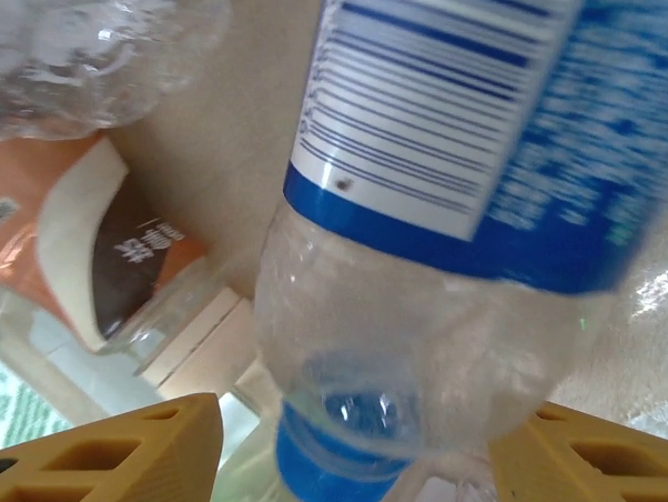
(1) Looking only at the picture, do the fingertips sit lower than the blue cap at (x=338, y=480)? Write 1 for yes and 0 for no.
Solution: 0
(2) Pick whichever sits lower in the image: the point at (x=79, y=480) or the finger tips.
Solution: the point at (x=79, y=480)
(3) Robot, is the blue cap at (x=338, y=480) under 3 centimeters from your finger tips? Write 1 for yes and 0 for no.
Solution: 1
